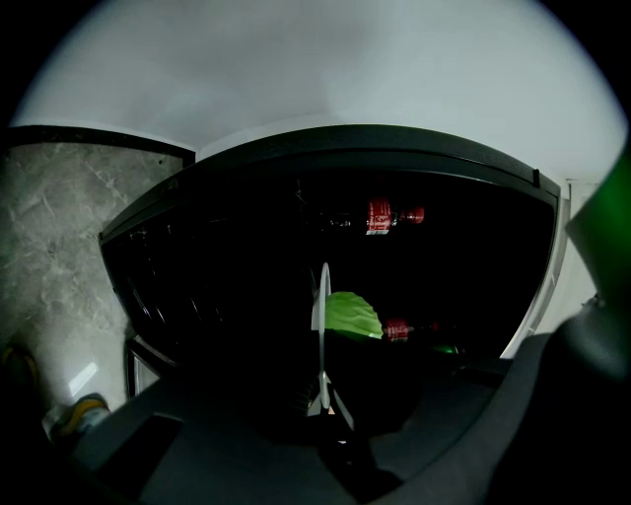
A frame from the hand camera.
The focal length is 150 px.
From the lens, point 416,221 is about 183 millimetres away.
